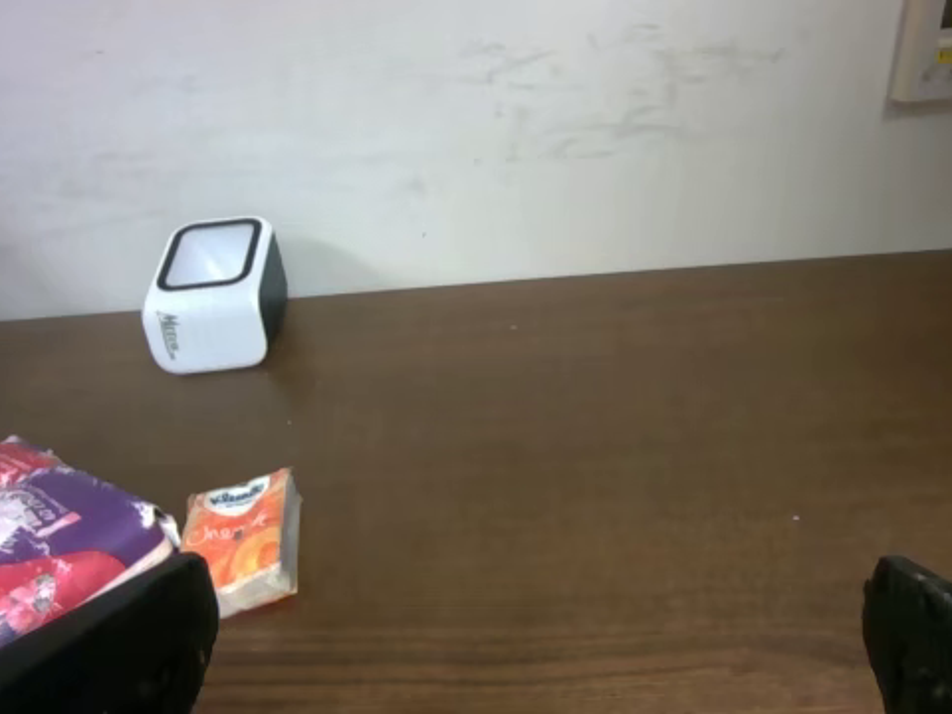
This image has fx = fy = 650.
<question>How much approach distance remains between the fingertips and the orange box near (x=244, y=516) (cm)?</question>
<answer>19.0</answer>
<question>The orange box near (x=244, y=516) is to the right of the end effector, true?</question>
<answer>no</answer>
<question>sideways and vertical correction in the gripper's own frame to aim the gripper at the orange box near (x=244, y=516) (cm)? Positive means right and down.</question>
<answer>(-14.7, 13.9)</answer>
